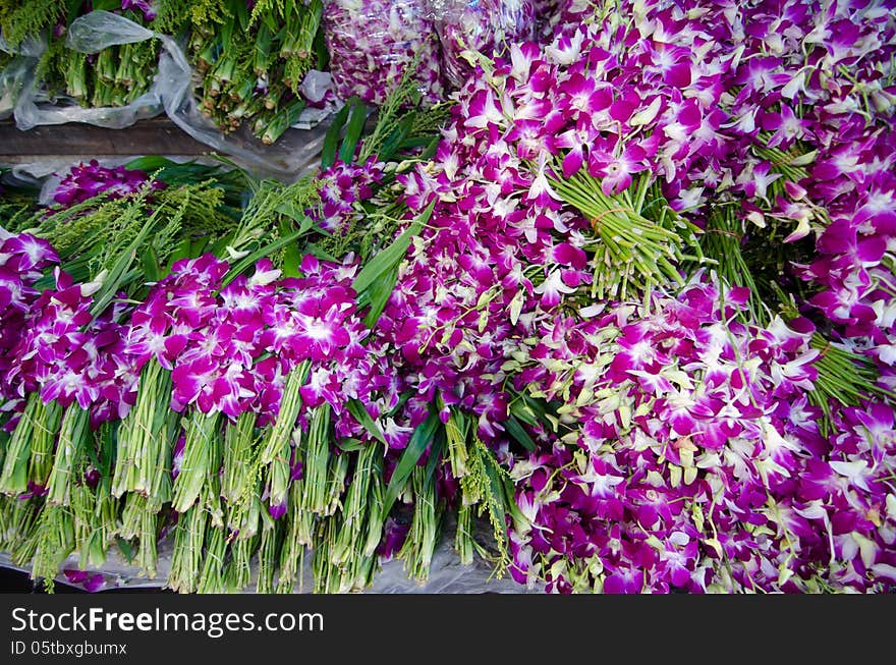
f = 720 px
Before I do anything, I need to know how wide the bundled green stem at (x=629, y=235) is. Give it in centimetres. 10.5 cm
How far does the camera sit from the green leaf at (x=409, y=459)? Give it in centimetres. 77.9 cm
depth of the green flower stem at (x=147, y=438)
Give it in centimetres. 74.9 cm
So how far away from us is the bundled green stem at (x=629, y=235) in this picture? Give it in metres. 0.651 m
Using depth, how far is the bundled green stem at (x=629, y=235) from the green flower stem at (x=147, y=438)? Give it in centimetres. 52.6 cm
